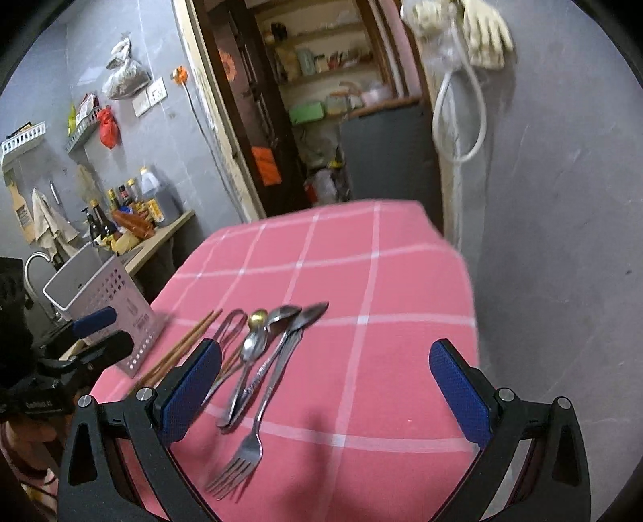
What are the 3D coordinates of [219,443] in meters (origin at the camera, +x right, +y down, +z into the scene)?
(-0.088, 0.145, 0.158)

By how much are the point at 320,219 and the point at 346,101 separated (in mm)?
1700

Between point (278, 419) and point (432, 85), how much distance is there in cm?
86.0

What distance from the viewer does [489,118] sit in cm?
49.5

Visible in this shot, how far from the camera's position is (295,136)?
183.4 cm

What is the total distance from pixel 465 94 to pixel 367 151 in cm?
58.2

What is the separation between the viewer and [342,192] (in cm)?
172.9

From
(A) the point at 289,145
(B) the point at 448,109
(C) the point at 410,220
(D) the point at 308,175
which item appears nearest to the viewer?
(C) the point at 410,220

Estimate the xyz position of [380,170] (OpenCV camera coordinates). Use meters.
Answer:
(0.270, -0.471, 1.077)

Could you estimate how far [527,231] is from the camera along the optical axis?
47.8 cm

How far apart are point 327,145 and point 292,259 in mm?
1794

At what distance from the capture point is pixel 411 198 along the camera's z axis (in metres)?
1.15

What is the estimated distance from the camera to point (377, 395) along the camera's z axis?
0.16 metres

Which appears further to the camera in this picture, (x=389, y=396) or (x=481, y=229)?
(x=481, y=229)

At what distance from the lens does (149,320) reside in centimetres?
28.9

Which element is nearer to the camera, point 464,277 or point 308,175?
point 464,277

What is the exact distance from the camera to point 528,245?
0.49 m

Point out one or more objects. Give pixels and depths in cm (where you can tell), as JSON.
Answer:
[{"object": "sink tap", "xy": [27, 270]}, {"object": "fork", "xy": [245, 454], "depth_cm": 14.5}, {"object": "holder", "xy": [100, 305]}]
